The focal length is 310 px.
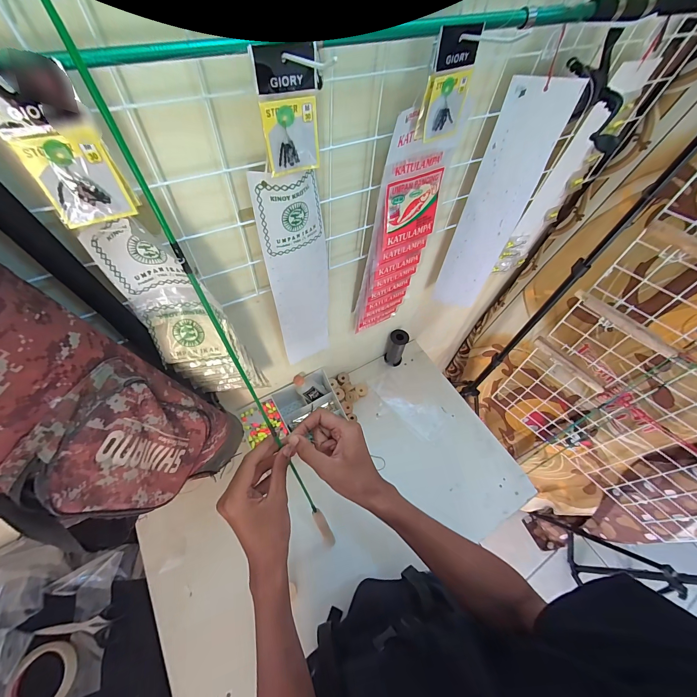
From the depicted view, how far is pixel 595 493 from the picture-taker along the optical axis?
3.264 feet

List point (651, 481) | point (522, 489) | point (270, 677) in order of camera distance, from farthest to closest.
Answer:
point (651, 481)
point (522, 489)
point (270, 677)

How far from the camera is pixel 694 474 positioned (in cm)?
72.6

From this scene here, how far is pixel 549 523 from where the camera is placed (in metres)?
1.259

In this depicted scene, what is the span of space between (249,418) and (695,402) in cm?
95.9

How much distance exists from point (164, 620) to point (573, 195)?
1253mm

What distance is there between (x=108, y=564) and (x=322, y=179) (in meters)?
0.792

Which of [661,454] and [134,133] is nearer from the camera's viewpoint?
[134,133]

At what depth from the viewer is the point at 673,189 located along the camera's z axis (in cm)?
51.4

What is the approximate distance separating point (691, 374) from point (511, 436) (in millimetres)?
662

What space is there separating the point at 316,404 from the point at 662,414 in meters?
0.816

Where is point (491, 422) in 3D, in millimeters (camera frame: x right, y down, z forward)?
(594, 308, 1280)

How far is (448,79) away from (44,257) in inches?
16.52

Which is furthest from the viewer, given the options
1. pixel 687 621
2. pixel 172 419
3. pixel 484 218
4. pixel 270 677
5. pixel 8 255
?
pixel 484 218

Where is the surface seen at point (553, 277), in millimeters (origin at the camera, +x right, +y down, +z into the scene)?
(565, -194, 848)

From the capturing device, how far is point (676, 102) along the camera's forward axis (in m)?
0.550

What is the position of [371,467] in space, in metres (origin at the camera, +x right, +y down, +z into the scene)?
(0.028, 0.144, 0.371)

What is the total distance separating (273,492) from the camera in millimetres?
347

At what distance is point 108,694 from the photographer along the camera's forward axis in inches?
20.13

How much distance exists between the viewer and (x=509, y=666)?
26.0 centimetres

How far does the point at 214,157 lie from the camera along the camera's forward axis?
0.984 ft

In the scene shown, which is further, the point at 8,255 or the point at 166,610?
the point at 166,610

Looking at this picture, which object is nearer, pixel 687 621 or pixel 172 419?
pixel 687 621
